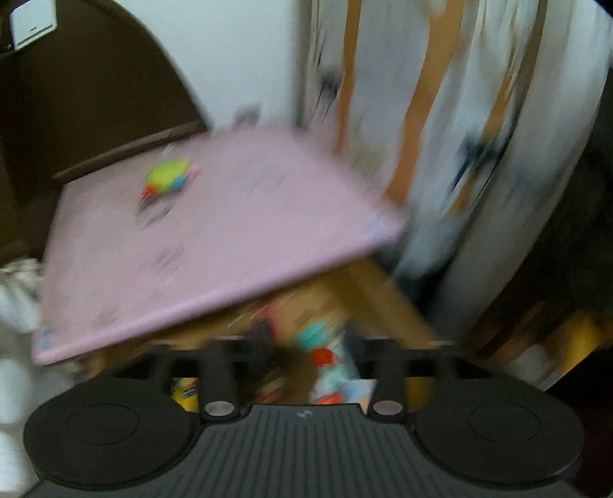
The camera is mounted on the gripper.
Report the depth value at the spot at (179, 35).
Looks like 36.2 cm.
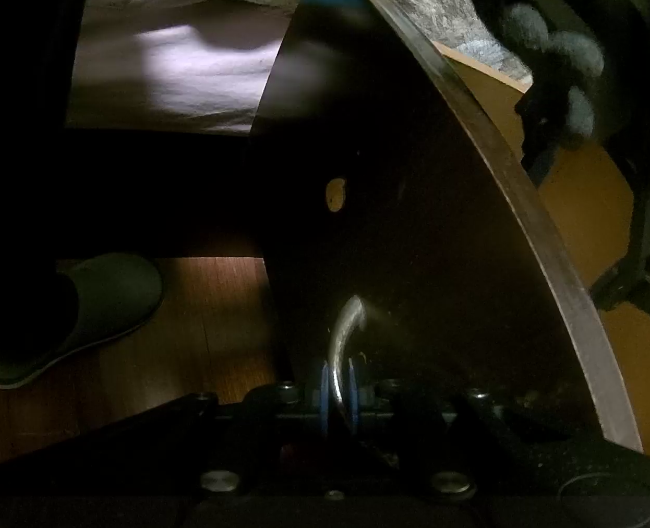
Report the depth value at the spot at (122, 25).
Looks like 24.0 cm.
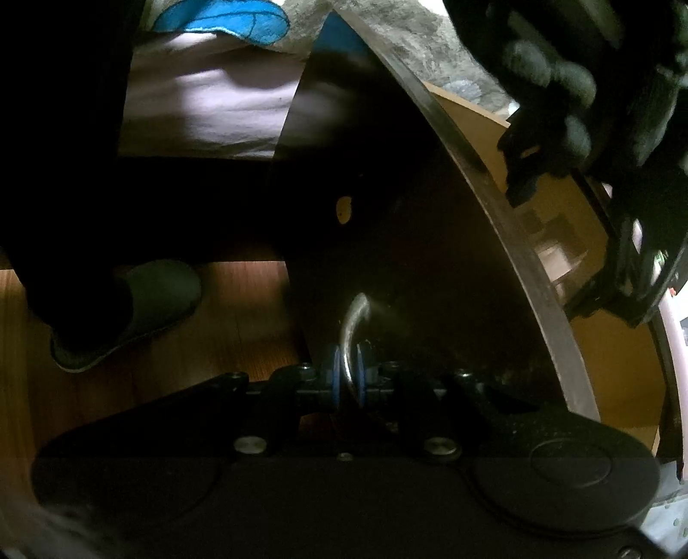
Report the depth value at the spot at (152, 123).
Looks like 25.2 cm.
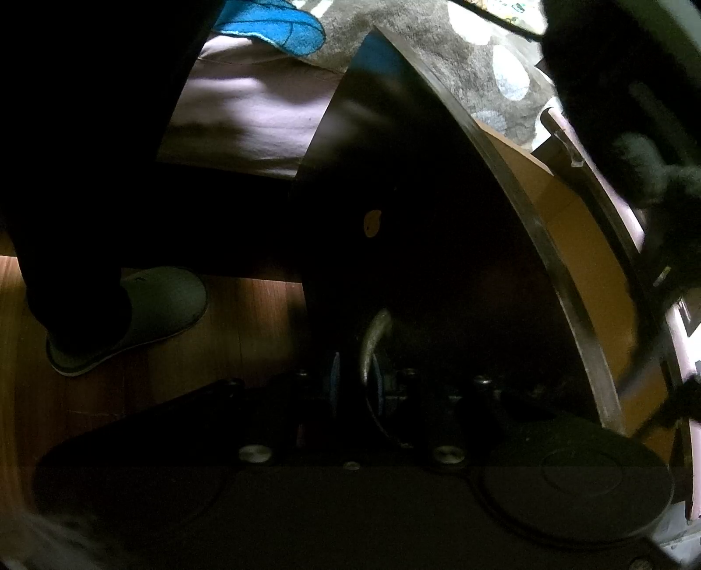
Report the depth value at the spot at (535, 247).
Looks like 9.2 cm.
